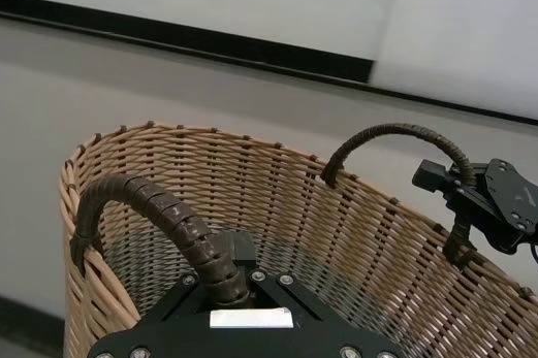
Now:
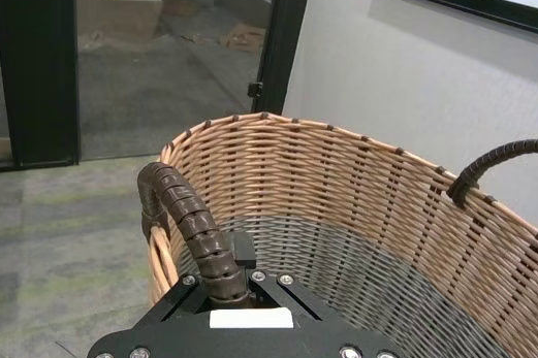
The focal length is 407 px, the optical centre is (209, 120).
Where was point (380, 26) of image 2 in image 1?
hidden
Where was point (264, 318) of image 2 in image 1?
on the gripper
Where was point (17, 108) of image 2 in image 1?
out of view
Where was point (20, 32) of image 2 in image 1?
out of view
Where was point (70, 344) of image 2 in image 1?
out of view
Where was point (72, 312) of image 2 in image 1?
out of view
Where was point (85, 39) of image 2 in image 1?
out of view
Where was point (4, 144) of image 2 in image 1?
out of view
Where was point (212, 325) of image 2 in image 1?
on the gripper
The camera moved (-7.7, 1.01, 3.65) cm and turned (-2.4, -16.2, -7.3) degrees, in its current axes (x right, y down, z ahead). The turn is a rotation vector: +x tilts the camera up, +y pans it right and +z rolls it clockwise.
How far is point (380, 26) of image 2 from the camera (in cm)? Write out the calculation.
Match in image 1: hidden, so can't triangulate
Estimated depth ~ 150.4 cm
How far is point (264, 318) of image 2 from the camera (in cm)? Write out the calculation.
Match in image 1: it moves with the camera, so can't triangulate
Estimated depth ~ 8.8 cm
